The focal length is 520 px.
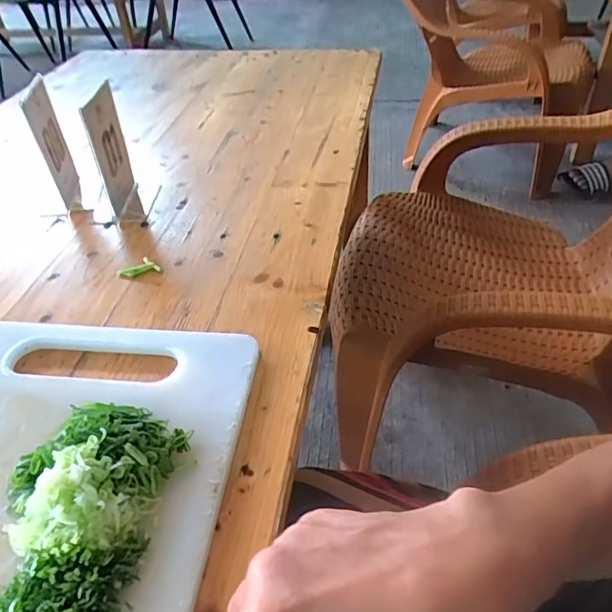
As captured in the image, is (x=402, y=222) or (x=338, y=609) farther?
(x=402, y=222)

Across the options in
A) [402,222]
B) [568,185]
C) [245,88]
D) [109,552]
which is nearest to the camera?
[109,552]

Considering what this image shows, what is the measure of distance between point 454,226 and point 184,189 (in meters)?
0.617

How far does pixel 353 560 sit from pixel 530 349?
0.709 meters

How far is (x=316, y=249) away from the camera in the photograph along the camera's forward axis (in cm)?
50.1

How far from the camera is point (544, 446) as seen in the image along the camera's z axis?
1.645 feet

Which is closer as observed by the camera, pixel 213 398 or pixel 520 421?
pixel 213 398

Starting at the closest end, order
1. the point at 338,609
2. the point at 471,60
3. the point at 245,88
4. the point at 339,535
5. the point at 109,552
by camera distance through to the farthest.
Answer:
1. the point at 338,609
2. the point at 339,535
3. the point at 109,552
4. the point at 245,88
5. the point at 471,60

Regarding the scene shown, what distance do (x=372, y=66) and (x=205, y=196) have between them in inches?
16.92

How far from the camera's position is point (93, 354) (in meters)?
0.414

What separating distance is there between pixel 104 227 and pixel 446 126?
5.714 ft

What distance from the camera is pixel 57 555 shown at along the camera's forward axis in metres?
0.268

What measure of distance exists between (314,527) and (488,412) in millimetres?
935

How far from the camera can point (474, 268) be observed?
38.73 inches

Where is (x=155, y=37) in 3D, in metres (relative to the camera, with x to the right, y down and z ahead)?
(-0.721, -1.288, 2.505)

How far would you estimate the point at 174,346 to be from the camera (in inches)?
15.81

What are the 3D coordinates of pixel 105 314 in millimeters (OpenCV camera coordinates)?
(-172, 7, 447)

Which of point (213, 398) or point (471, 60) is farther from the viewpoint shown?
point (471, 60)

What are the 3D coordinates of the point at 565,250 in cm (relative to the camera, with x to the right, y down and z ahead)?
(49.9, -10.6, 100.3)

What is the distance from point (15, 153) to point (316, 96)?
1.395ft

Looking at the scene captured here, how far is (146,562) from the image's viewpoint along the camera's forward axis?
28.1cm

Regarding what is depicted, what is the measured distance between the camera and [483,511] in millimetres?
205

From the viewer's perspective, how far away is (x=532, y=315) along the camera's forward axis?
60.9 centimetres
